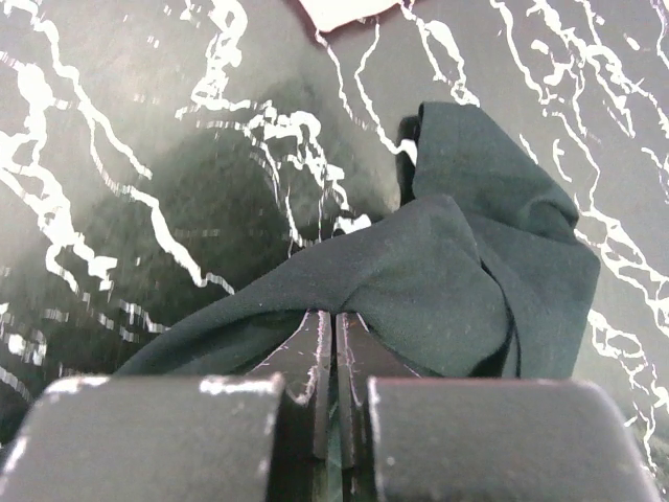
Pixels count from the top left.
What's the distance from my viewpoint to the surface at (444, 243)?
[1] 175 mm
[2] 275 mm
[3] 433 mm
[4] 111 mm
1
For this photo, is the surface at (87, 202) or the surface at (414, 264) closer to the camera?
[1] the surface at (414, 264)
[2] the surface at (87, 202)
1
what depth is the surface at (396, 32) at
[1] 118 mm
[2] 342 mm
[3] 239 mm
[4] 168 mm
3
